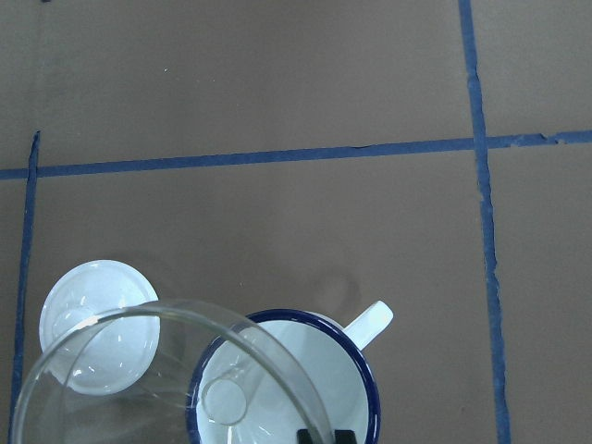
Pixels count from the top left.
Question: I'm wondering how far point (9, 36) is from point (397, 31). I need it in centimeters. Answer in JSON.
Answer: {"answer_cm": 37.3}

Question: Please estimate how far point (250, 29) lies from point (417, 362). I need it in centimeters. Answer in JSON.
Answer: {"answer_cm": 31.5}

Question: I'm trying to tell which is farther from the camera, point (417, 362) or point (250, 29). Answer in JSON.
Answer: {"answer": "point (250, 29)"}

Question: What's the 3D distance point (234, 275) to point (104, 289), in centimeters? Answer in JSON.
Answer: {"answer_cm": 11.0}

